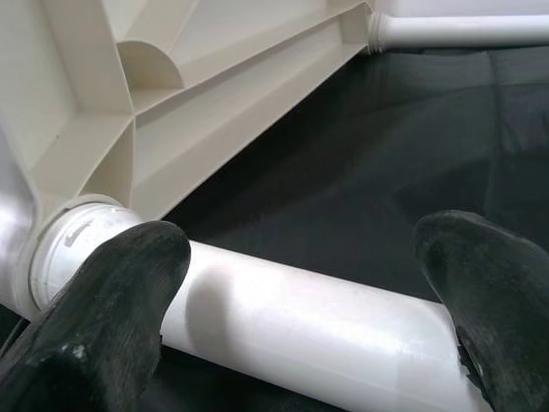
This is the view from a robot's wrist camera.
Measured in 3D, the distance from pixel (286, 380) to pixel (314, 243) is 0.07 m.
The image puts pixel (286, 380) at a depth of 0.11 m.
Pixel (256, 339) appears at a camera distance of 0.11 m.
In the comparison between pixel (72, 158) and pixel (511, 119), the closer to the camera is pixel (72, 158).
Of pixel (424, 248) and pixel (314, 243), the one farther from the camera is pixel (314, 243).
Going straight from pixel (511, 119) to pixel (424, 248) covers 0.20 m.
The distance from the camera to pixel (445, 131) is 0.25 m.
